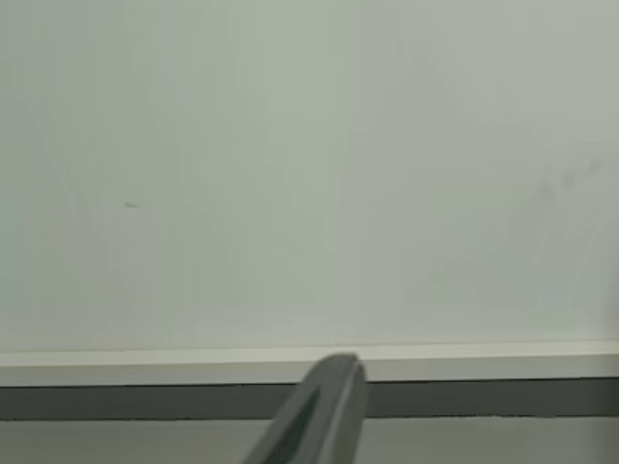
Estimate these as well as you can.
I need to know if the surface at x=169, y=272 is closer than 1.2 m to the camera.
yes
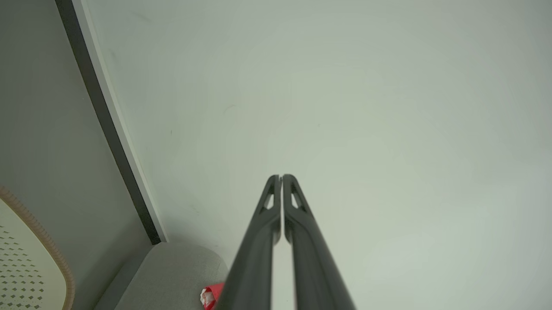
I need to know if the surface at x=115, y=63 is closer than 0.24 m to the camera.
no
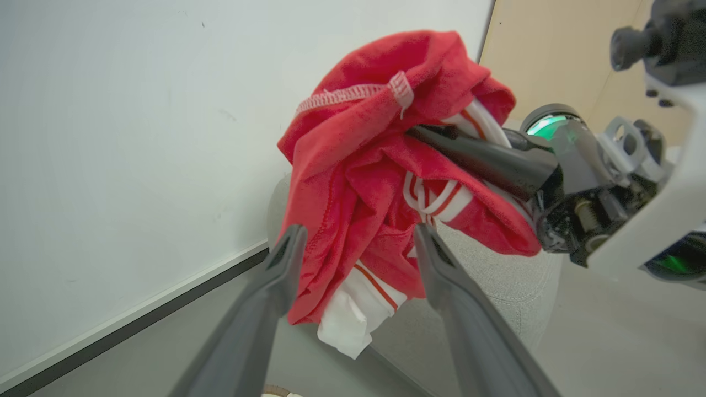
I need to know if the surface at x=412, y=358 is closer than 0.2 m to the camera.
no
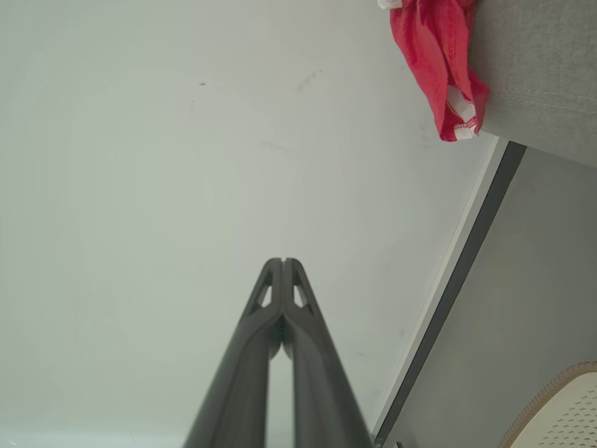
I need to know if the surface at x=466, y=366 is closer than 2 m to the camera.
yes
